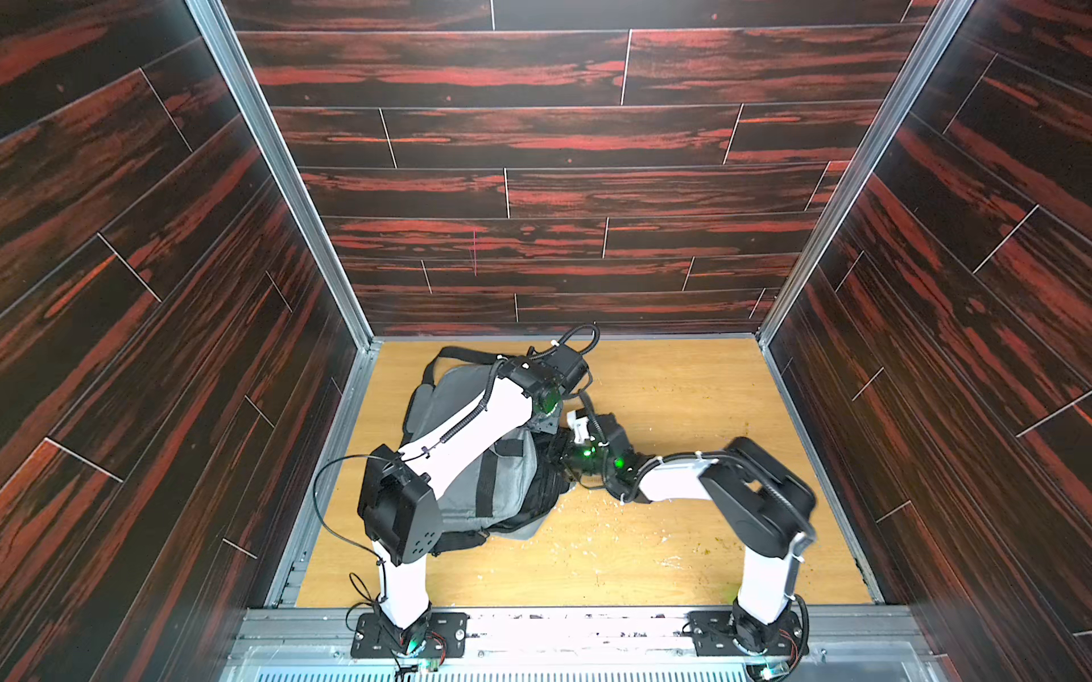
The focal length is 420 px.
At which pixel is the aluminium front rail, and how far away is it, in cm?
(581, 645), 73.9 cm
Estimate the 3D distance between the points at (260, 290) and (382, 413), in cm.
39.3
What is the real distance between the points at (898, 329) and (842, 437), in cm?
27.5
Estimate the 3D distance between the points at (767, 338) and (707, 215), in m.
0.487
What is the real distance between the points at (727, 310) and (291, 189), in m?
1.117
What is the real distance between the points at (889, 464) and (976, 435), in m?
0.189
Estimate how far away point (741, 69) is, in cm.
73.3
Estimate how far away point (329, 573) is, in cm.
82.9
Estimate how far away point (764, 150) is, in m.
0.824
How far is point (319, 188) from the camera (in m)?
0.909
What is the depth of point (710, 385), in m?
1.120
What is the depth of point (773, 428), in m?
1.037
